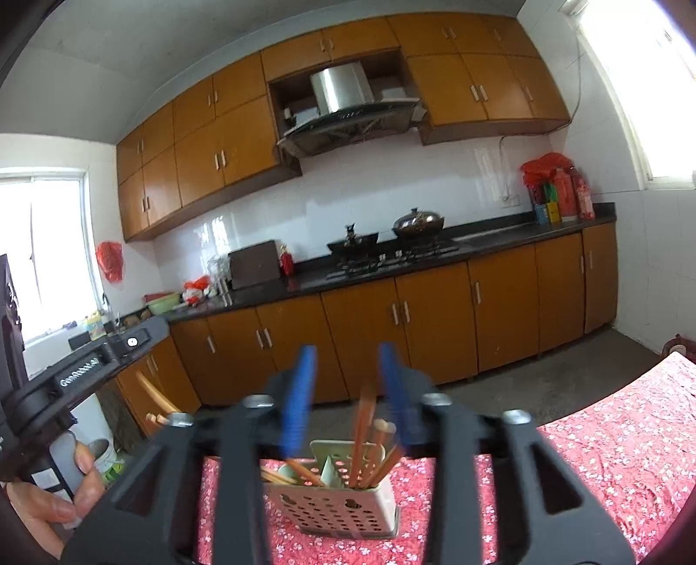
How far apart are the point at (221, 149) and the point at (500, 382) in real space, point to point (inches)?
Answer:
Best guess: 87.5in.
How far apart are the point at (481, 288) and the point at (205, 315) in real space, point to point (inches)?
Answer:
Best guess: 62.0in.
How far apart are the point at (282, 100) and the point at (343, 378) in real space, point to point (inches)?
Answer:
Best guess: 75.8in.
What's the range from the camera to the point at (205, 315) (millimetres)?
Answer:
1473mm from the camera.
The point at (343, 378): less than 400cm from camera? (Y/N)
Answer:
Y
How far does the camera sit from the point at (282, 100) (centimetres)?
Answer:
The camera is 159.3cm from the point at (282, 100).
